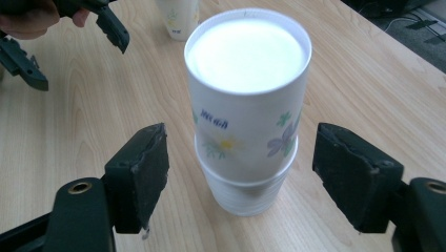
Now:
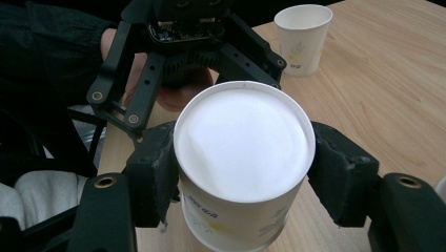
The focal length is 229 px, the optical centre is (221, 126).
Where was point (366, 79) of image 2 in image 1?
hidden
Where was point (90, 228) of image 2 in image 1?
on the gripper
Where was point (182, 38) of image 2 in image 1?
out of view
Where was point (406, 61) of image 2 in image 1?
hidden
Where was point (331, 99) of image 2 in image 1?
hidden
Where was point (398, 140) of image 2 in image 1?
hidden
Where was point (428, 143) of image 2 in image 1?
hidden
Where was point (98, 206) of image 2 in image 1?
on the gripper
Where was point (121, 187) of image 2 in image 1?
on the gripper
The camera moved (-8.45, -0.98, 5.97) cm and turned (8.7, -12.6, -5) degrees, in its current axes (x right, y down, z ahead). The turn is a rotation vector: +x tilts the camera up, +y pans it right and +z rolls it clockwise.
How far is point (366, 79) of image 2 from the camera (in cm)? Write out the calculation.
Match in image 1: hidden, so can't triangulate
Depth by eye ≈ 31.3 cm
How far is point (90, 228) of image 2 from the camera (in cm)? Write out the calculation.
Match in image 1: it moves with the camera, so can't triangulate
Depth by eye ≈ 5.0 cm
